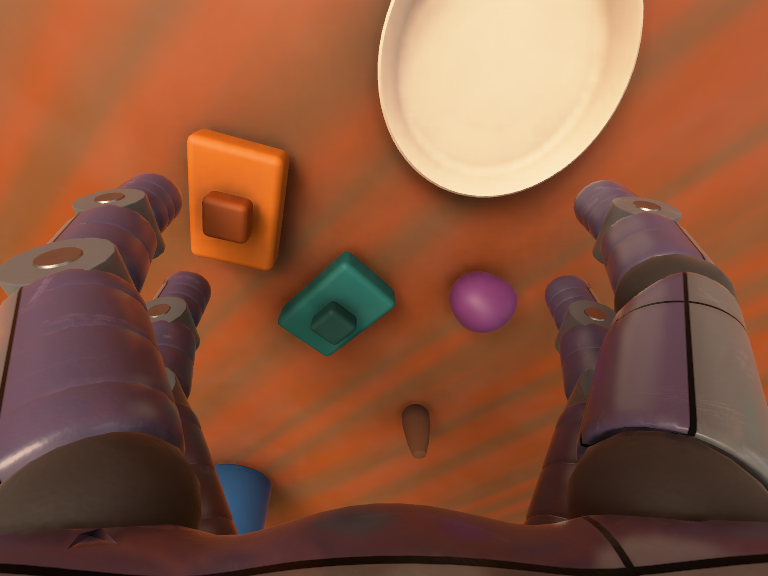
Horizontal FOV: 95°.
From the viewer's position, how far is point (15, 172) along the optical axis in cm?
17.3

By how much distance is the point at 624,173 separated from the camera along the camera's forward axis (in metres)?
0.178

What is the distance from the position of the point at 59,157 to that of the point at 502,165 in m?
0.213

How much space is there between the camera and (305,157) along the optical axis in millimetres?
171

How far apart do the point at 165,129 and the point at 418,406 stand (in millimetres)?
239

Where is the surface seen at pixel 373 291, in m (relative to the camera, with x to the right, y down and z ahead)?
(-0.006, 0.002, 0.196)

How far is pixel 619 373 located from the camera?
57 millimetres

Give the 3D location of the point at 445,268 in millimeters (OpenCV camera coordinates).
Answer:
(37, -12, 208)

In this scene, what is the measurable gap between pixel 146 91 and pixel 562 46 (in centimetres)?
17.7

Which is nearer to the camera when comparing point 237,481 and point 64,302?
point 64,302

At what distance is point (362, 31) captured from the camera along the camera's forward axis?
0.470 ft

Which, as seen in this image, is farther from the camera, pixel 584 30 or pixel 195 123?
pixel 195 123

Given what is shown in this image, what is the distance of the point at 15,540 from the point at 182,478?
1.6cm

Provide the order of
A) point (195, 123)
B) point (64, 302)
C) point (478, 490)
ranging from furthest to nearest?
point (478, 490) → point (195, 123) → point (64, 302)

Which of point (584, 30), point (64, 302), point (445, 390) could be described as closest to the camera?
point (64, 302)

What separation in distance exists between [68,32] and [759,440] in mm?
235

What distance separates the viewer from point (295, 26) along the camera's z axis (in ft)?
0.466

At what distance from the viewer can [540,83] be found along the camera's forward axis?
149 millimetres

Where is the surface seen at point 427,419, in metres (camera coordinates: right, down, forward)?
(0.034, 0.102, 0.271)

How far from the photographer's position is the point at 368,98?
157mm

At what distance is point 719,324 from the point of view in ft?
0.200

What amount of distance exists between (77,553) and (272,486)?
37.5cm
